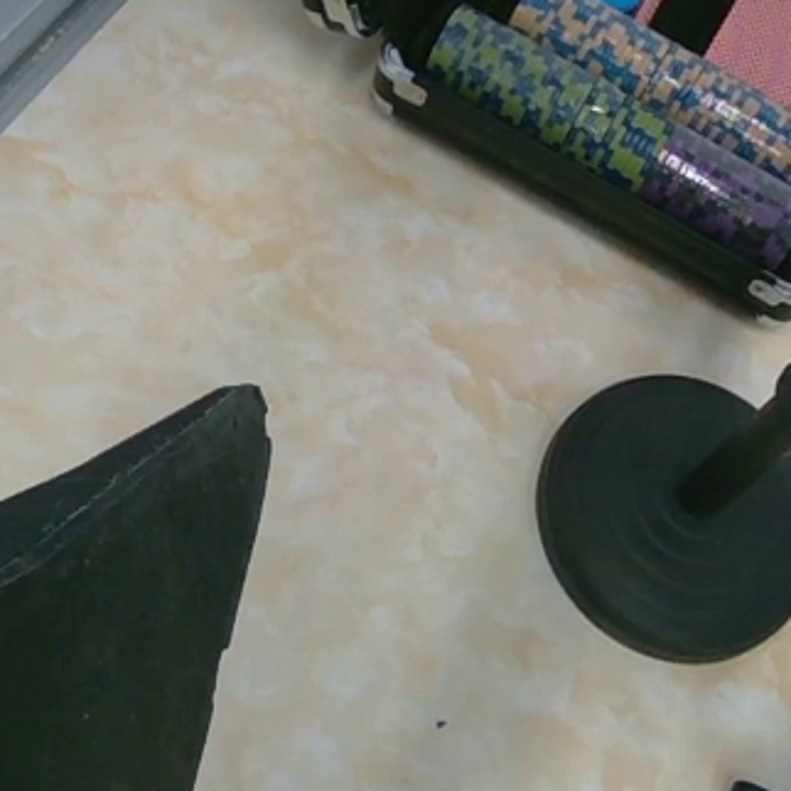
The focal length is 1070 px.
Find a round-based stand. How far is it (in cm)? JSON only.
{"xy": [686, 583], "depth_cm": 37.9}
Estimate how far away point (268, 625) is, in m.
0.35
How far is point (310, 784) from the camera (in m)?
0.33
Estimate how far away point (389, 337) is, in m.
0.41
